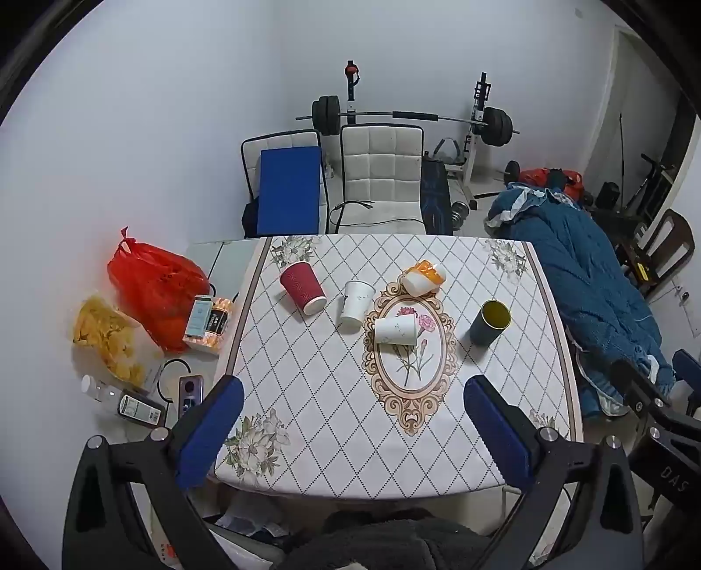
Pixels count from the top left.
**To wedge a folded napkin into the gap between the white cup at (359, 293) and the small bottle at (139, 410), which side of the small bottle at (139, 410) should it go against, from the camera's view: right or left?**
Right

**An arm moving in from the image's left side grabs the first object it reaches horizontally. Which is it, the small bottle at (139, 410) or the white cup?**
The small bottle

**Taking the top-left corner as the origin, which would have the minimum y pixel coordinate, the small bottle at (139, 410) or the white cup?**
The white cup

